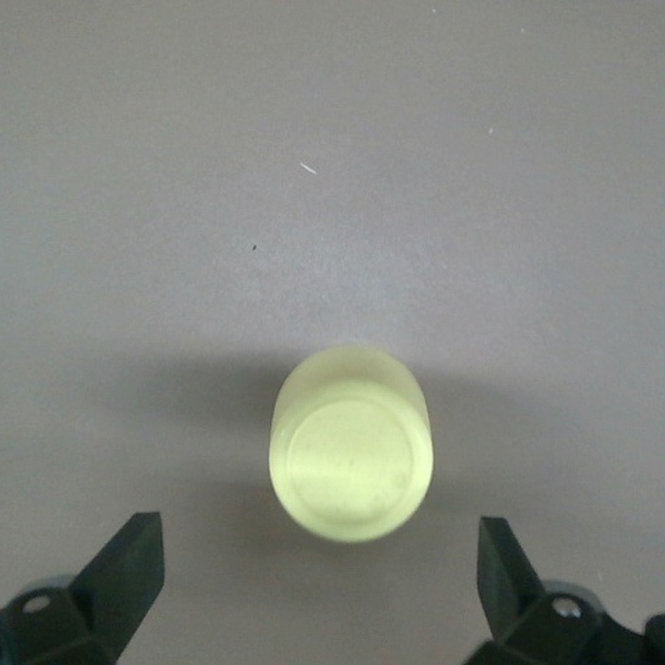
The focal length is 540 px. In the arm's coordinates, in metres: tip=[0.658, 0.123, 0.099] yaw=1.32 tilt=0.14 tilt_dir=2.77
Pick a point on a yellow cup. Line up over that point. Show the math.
Yellow cup: at (349, 456)
Spot straight below the gripper: (328, 509)
Offset right in the picture ≈ 0.008 m
Offset up in the picture ≈ 0.018 m
Picture right, in the arm's axes = (cos(yaw), sin(yaw)) = (cos(1.32), sin(1.32)) = (0.248, 0.969)
Picture up, in the arm's axes = (-sin(yaw), cos(yaw)) = (-0.969, 0.248)
Move = offset right × picture right + offset up × picture up = 0.008 × (0.248, 0.969) + 0.018 × (-0.969, 0.248) = (-0.015, 0.012) m
Goal = tip + move = (0.658, 0.123) + (-0.015, 0.012) = (0.643, 0.135) m
Length of the move = √((-0.015)² + 0.012²) = 0.019 m
Already lined up (within 0.02 m)? 0.019 < 0.02, so yes
